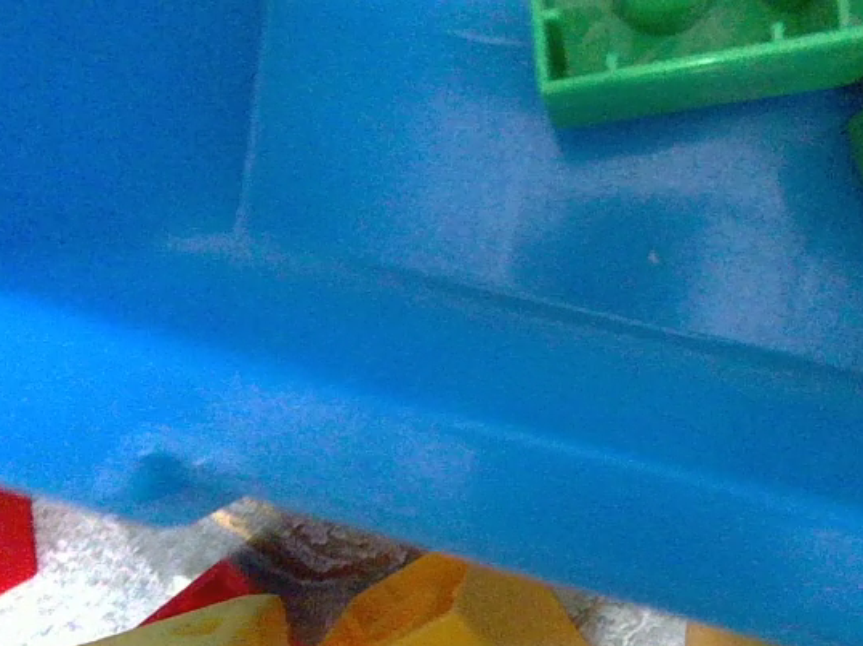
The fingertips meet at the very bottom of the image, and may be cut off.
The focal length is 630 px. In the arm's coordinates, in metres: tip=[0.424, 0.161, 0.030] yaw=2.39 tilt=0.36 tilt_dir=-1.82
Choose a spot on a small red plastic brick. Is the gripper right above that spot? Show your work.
Small red plastic brick: at (0, 521)
Where the gripper would land: (488, 622)
Error right in the picture ≈ -0.091 m
Error up in the picture ≈ 0.009 m
Picture right, in the arm's axes = (cos(yaw), sin(yaw)) = (cos(2.39), sin(2.39)) = (-0.731, 0.683)
Picture up, in the arm's axes = (-sin(yaw), cos(yaw)) = (-0.683, -0.731)
Move = error right * picture right + error up * picture up = -0.091 * (-0.731, 0.683) + 0.009 * (-0.683, -0.731) = (0.060, -0.069) m
Goal = tip + move = (0.424, 0.161) + (0.060, -0.069) = (0.484, 0.092) m
Length of the move = sqrt(0.060^2 + (-0.069)^2) = 0.091 m
Lined up (within 0.02 m)? 0.091 >= 0.02, so no
